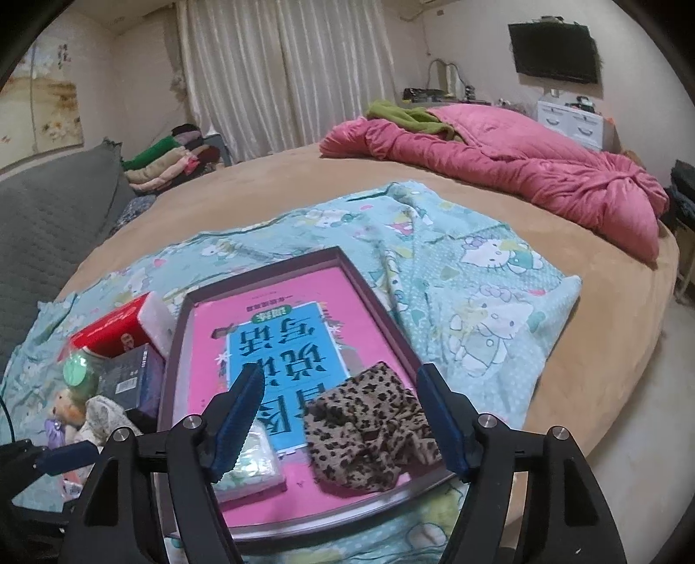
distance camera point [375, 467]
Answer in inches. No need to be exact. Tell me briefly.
About 6 in from the camera.

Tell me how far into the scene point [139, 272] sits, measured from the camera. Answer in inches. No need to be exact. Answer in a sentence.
Point [139, 272] sits about 19 in away.

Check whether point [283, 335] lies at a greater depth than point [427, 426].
Yes.

